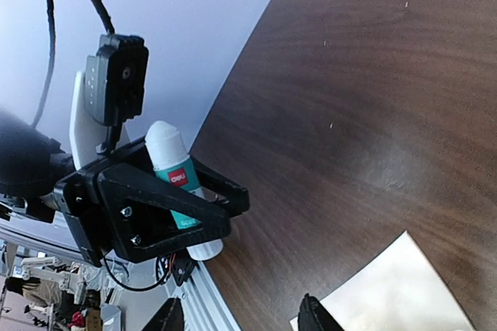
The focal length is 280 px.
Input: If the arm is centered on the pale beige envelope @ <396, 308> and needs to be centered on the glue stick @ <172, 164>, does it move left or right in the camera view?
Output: left
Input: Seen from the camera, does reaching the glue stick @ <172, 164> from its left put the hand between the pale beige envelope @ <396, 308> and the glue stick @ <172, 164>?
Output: no
